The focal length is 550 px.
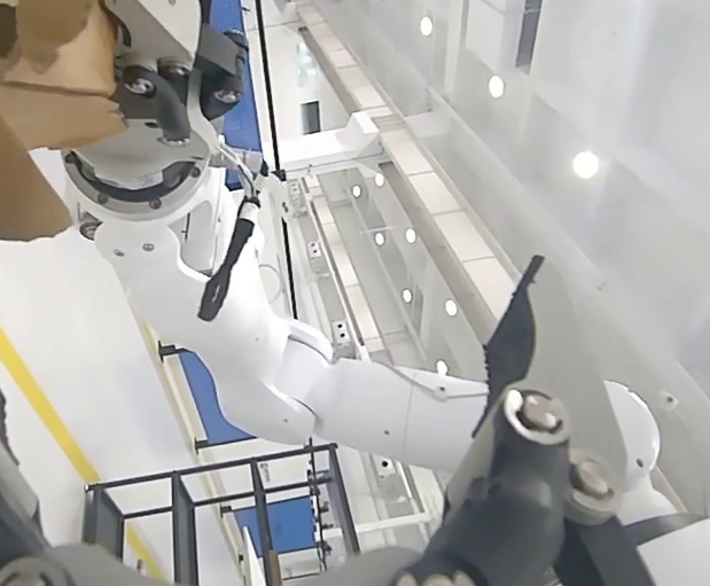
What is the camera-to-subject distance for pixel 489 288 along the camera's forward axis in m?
6.254

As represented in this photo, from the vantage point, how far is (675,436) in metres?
5.416

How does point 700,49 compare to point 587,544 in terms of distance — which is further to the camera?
point 700,49

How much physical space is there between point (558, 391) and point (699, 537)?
0.407 meters

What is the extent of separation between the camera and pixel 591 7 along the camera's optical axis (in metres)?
4.807

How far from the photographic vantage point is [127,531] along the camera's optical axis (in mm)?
2545

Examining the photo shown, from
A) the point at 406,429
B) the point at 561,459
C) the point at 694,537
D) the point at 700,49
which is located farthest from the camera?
the point at 700,49

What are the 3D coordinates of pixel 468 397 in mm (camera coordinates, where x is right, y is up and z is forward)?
(100, -93, 538)

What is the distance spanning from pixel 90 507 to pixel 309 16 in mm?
6927

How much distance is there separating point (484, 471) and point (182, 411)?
4.276 metres

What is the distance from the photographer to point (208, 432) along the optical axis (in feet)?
13.518

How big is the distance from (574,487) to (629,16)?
5445mm

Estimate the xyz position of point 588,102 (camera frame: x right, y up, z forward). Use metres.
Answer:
(2.068, 1.696, 5.169)

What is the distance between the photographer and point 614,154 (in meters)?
5.104

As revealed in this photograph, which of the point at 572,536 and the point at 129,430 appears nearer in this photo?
the point at 572,536

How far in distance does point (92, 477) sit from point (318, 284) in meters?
4.629

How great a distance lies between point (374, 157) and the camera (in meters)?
7.274

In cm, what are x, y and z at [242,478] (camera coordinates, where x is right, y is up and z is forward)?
(-70.1, -116.5, 349.1)

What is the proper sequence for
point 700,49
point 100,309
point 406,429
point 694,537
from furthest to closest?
point 700,49, point 100,309, point 406,429, point 694,537

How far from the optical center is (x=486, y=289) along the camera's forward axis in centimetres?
625.3

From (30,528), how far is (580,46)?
227.58 inches

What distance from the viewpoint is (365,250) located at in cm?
707.5

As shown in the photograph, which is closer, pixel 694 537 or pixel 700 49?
pixel 694 537
